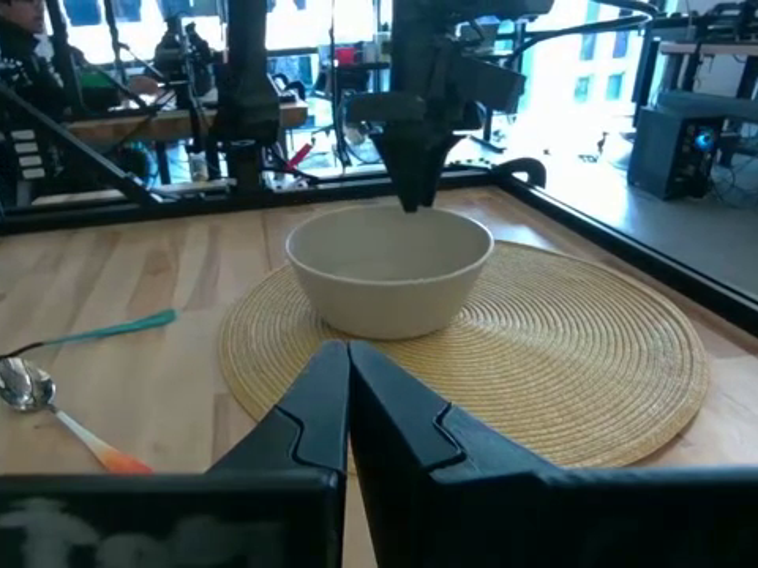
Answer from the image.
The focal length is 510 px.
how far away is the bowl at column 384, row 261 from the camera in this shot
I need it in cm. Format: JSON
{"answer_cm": 50.4}

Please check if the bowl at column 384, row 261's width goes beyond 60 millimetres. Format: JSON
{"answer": true}

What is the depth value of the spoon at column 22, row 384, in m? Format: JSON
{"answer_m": 0.363}

